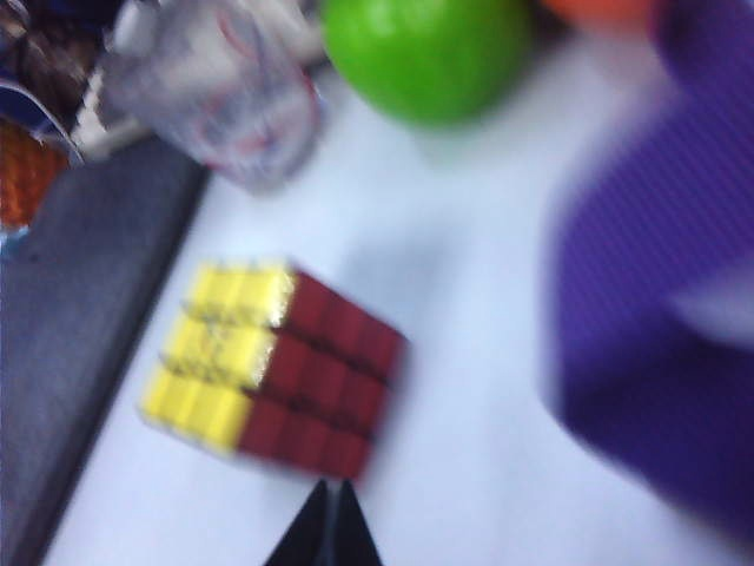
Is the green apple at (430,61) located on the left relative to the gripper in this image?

No.

